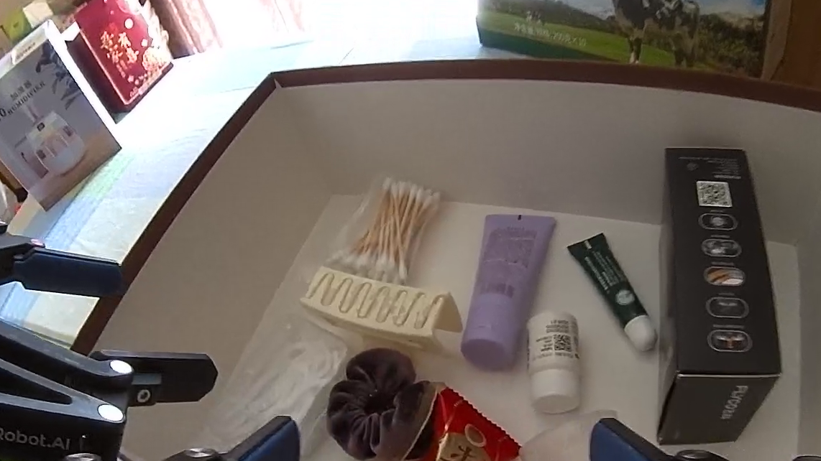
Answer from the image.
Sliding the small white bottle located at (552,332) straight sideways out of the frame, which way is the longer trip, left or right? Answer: left
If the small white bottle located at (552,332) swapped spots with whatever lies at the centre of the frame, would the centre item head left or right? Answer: right
